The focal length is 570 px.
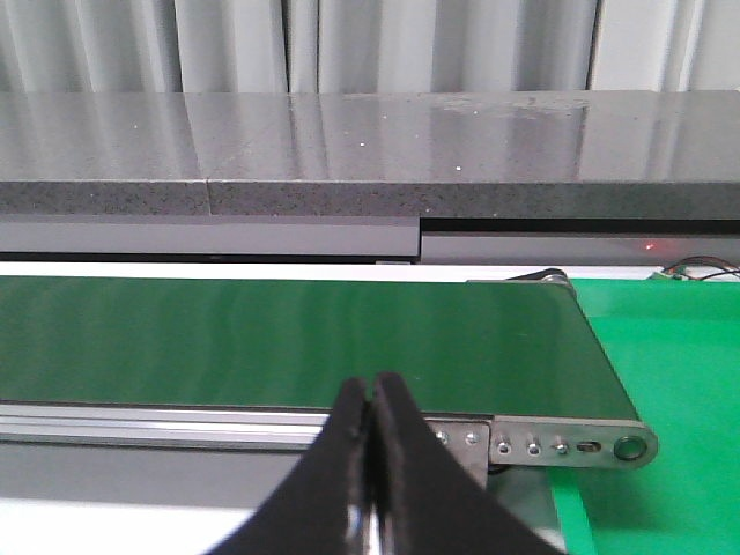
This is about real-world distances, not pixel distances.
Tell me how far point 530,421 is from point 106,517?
0.24 meters

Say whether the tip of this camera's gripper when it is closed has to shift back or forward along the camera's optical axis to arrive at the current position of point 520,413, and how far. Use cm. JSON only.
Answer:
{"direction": "forward", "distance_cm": 17.6}

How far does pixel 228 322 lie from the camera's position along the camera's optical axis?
38.3 cm

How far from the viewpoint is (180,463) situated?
36.2 cm

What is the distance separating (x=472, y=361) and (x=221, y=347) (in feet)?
0.50

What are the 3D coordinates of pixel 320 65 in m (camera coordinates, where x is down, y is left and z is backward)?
(-0.400, 0.092, -1.151)

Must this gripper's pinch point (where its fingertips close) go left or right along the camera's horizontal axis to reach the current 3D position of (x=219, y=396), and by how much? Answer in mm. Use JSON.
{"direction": "left", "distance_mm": 83}

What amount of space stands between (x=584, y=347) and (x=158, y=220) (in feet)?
1.50

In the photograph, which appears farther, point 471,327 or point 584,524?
point 471,327

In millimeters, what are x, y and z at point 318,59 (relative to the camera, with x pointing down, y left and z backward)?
(-414, 97, -1158)

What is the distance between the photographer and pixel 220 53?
118.8cm

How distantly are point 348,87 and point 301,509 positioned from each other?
3.876ft

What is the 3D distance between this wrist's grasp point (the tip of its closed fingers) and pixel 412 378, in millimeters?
209

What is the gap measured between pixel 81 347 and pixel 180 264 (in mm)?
278

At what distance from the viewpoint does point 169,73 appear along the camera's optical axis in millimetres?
1183

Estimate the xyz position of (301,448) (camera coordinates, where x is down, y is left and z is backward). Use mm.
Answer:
(99, 35, -306)

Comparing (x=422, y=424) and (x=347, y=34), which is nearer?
(x=422, y=424)

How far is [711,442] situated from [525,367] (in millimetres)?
142

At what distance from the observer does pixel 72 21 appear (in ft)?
3.86

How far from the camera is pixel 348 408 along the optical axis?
3.82 inches

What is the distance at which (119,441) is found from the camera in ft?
1.03

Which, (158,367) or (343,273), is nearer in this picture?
(158,367)

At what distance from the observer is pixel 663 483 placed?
33.5 cm

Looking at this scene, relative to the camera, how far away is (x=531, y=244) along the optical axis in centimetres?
61.4

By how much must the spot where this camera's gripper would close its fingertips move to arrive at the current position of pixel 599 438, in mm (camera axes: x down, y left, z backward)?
(55, -113, -169)

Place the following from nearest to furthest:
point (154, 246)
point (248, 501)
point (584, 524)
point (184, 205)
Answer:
point (584, 524) < point (248, 501) < point (184, 205) < point (154, 246)

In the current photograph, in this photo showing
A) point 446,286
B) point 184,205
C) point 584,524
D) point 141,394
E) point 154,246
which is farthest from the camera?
point 154,246
